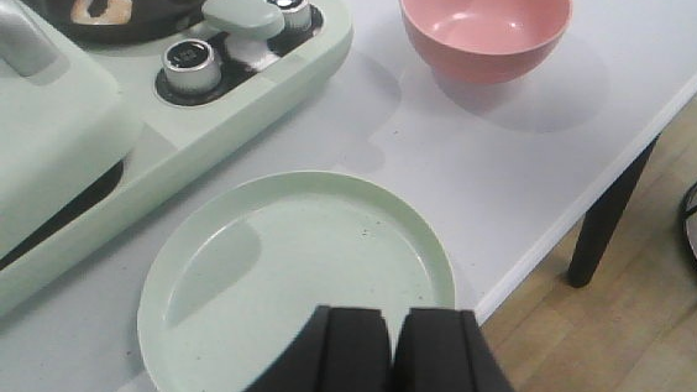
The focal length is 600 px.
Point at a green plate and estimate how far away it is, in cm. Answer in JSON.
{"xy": [287, 244], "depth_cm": 39.9}
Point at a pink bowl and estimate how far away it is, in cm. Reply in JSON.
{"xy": [485, 11], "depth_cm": 53.4}
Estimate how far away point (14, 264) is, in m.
0.32
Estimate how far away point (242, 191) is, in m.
0.40
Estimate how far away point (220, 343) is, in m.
0.36
